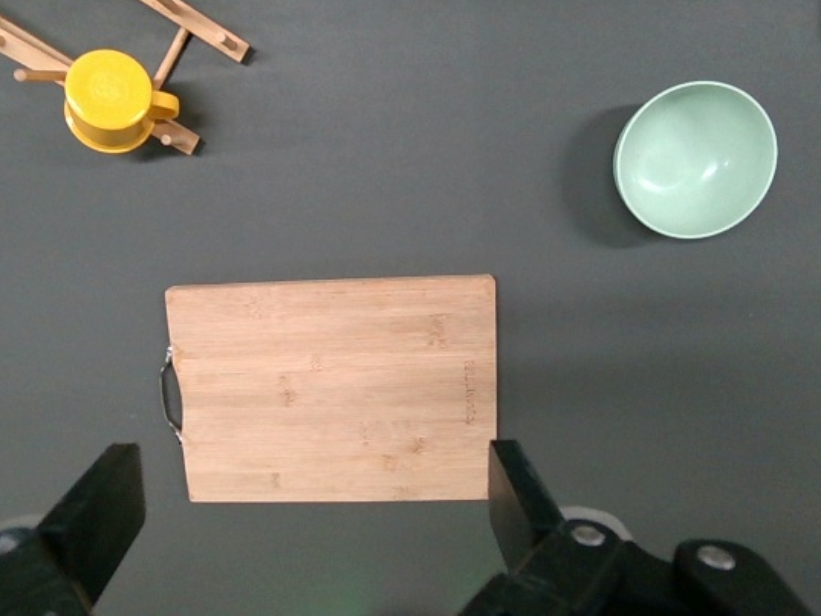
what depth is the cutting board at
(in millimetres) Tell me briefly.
Looks like 607 millimetres.
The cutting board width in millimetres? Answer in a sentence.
I'd put it at 323 millimetres.
